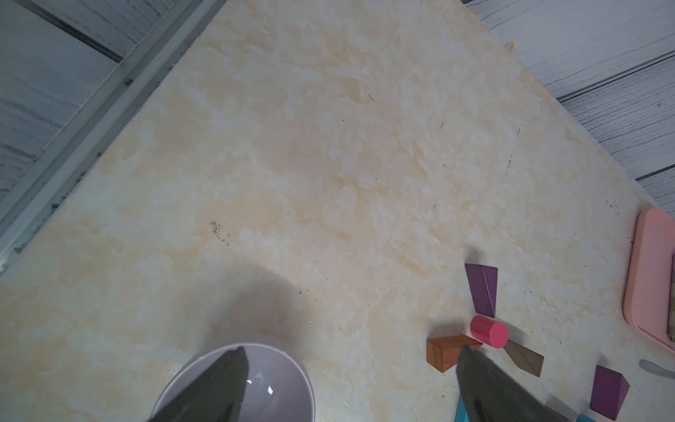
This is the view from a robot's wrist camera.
1. Find which of point (81, 163) and point (612, 88) lies farther from the camera.
A. point (612, 88)
B. point (81, 163)
A.
2. How far away does point (263, 205) sit from the point where this was shot?
A. 12 cm
B. 52 cm
C. 25 cm
C.
3. Say which is more distant from the camera: point (107, 354) or point (446, 299).
A. point (107, 354)
B. point (446, 299)
B.
4. What depth does the camera see point (194, 248) at?
A. 102 cm
B. 23 cm
C. 48 cm
B.
